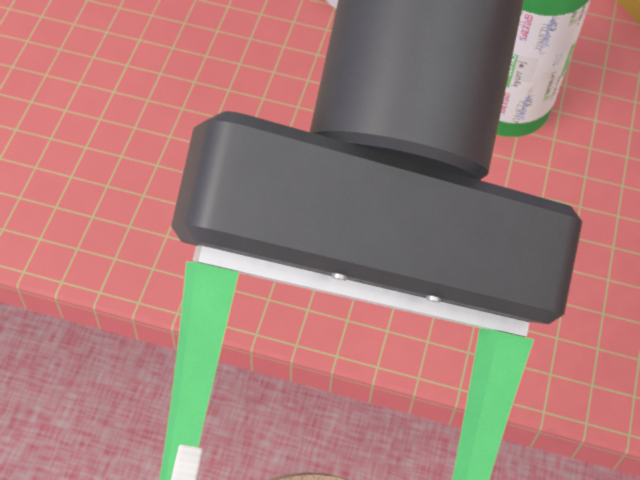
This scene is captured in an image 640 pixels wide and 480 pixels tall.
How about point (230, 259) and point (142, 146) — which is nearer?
point (230, 259)

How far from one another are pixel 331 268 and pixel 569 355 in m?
0.313

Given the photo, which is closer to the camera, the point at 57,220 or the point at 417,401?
the point at 417,401

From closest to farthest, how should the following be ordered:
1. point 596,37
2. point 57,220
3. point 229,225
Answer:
point 229,225 < point 57,220 < point 596,37

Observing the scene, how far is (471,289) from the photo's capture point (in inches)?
13.58

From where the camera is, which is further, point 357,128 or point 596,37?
point 596,37

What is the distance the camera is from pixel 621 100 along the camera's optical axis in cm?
70.8

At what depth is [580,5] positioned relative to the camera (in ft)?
1.950

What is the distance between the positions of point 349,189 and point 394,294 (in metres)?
0.043

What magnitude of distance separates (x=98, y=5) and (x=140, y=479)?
2.694ft

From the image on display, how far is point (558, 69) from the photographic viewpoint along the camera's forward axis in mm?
640

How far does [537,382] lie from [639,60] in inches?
10.33

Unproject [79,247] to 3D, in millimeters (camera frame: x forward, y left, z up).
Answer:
(631, 144, -4)

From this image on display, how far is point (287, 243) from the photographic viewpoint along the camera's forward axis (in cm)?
32.3

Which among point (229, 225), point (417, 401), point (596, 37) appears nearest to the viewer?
point (229, 225)

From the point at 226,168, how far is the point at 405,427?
1.174 metres

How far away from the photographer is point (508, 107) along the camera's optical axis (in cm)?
66.3

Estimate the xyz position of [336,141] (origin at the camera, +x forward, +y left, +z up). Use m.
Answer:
(0.333, -0.005, 0.031)

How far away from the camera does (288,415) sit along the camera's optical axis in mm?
1451

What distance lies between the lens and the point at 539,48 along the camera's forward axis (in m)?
0.616

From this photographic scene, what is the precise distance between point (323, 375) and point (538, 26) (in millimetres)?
234

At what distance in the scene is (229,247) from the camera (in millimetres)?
321

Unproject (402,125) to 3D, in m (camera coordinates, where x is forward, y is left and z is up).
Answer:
(0.327, -0.026, 0.036)
